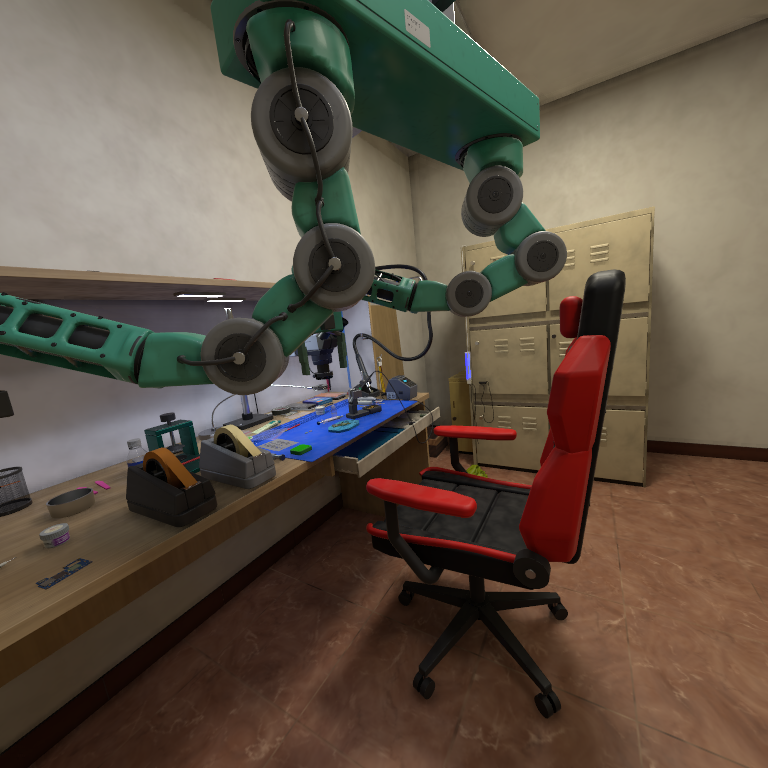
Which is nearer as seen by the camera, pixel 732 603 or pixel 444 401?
pixel 732 603

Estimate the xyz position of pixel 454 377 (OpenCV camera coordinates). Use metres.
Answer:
(0.550, -0.051, 2.651)

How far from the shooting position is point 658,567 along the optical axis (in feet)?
4.641

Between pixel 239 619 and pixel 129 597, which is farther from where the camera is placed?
pixel 239 619

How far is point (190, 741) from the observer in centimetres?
97.1

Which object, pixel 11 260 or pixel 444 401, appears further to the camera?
pixel 444 401

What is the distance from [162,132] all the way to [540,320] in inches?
81.15

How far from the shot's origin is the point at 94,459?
1.068 m

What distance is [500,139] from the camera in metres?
0.675

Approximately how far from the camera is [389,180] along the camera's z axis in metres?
2.664

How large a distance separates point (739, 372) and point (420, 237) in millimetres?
2441

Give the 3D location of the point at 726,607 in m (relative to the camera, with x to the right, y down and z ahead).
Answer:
(1.216, 0.793, 1.206)

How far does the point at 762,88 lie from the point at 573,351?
2.553 metres

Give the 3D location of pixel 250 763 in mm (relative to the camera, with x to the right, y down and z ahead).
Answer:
(-356, 1012, 906)

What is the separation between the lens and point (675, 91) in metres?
2.040

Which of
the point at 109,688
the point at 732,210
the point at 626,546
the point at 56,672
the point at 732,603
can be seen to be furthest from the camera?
the point at 732,210

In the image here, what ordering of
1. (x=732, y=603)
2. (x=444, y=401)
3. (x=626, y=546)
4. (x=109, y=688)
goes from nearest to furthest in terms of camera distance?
(x=109, y=688) → (x=732, y=603) → (x=626, y=546) → (x=444, y=401)

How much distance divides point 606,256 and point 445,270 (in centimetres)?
132.3

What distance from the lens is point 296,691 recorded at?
1076mm

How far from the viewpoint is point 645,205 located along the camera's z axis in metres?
2.212

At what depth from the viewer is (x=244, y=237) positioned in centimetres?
154.9

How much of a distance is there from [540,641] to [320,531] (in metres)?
1.174

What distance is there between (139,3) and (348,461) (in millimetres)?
1747
